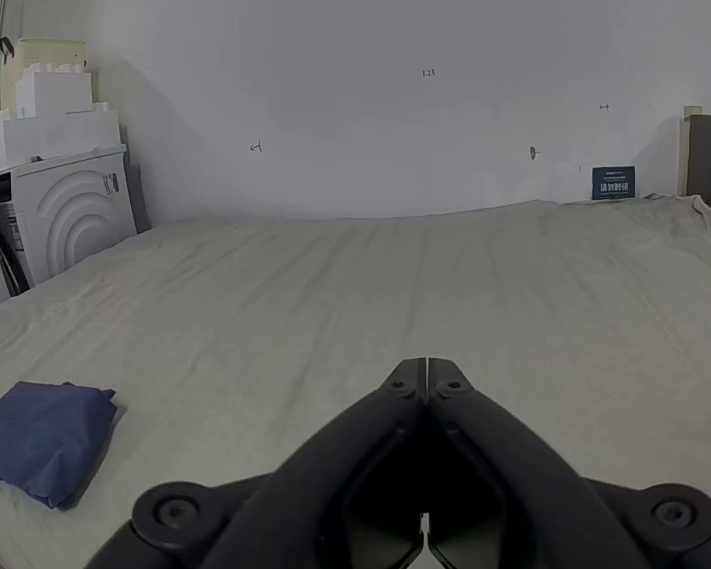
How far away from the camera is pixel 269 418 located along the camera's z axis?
0.406m

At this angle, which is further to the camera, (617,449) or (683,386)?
(683,386)

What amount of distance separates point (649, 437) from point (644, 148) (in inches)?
45.78

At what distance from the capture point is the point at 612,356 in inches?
15.17

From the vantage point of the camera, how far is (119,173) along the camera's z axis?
1.259 metres

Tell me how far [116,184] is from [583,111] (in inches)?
69.69

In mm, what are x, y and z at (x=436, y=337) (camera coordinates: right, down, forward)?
(112, 77, 509)

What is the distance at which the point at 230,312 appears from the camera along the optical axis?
2.106 feet

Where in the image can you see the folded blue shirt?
[43,440]

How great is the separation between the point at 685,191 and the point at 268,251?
138.8 centimetres

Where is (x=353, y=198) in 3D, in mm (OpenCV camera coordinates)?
(-9, -295, 1243)

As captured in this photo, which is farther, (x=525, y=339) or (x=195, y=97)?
(x=195, y=97)

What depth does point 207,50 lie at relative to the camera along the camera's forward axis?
1.121m

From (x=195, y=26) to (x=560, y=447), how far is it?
1609 millimetres

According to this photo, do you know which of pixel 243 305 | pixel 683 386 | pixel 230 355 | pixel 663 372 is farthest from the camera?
pixel 243 305

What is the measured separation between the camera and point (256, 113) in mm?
1188

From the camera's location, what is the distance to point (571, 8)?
0.790 m

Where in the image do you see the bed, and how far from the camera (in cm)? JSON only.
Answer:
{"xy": [473, 296], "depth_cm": 59.1}

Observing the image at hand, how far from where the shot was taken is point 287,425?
39.5 cm
